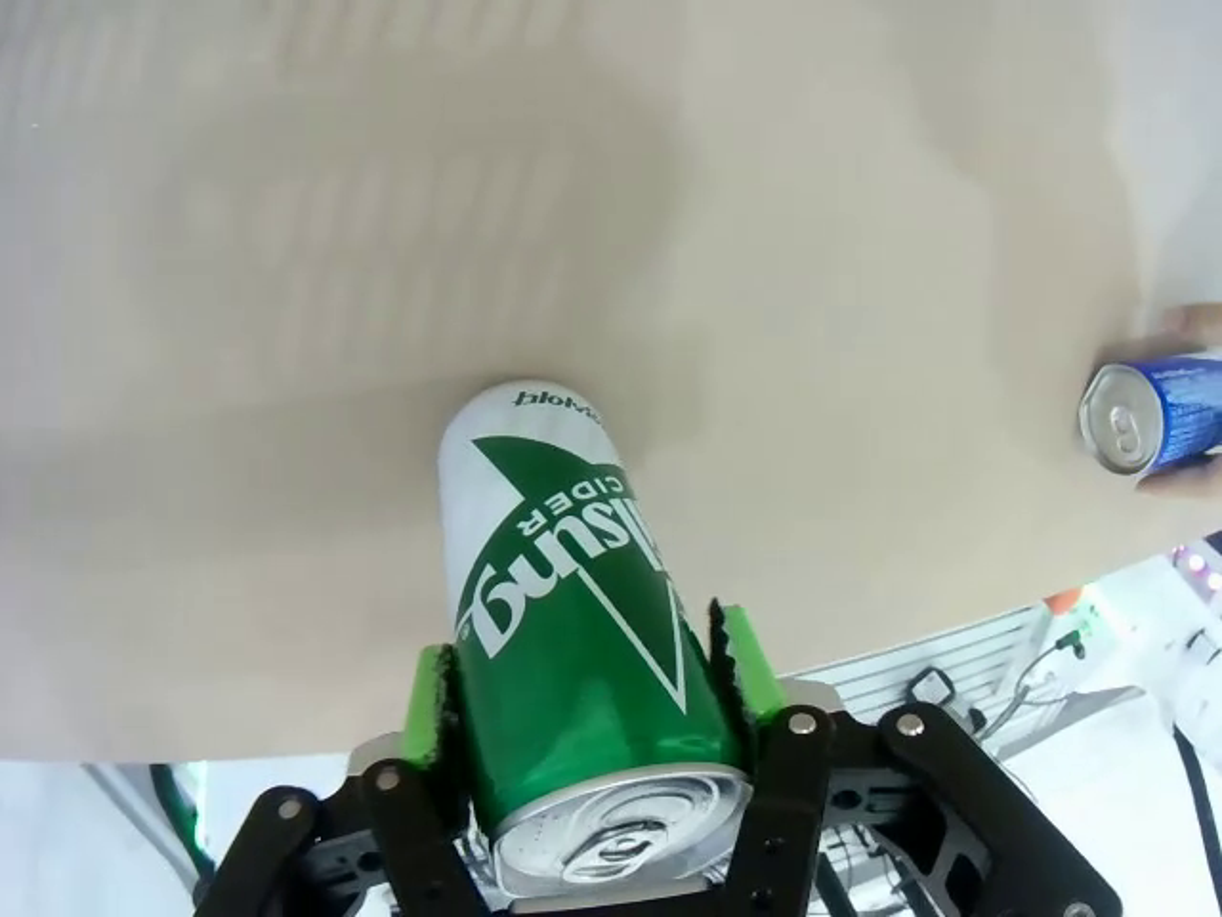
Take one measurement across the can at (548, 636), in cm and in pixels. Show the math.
True size ≈ 4.5 cm
Edges: (456, 648), (683, 619)
Size in the image = sqrt((683 - 456)^2 + (648 - 619)^2) = 229 px
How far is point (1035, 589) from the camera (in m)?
0.358
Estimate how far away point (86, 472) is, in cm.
18.0
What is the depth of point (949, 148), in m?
0.194
